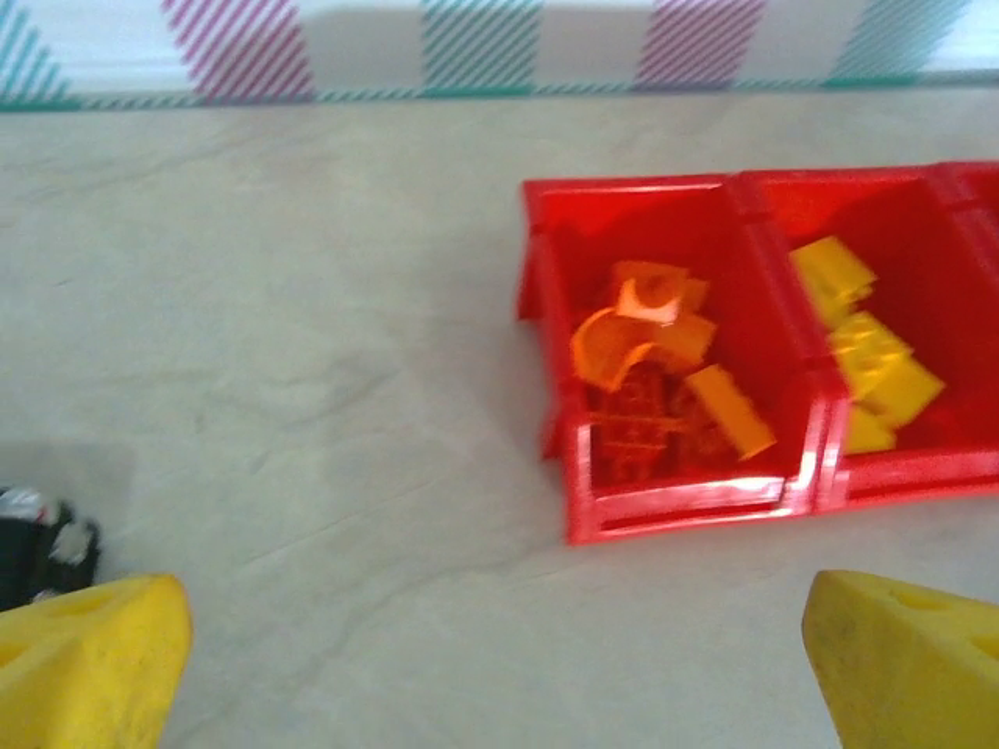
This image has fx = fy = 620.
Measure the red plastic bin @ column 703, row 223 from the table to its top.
80 mm
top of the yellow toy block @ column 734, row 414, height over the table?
50 mm
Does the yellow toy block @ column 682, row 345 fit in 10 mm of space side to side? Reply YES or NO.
NO
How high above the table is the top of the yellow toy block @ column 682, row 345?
42 mm
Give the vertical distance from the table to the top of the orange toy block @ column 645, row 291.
58 mm
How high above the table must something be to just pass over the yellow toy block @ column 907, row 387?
36 mm
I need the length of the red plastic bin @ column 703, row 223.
180 mm
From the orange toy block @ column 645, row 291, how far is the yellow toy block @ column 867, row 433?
134 mm
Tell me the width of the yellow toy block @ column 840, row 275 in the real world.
45 mm
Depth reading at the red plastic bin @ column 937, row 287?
343 mm
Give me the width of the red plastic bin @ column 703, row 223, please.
122 mm
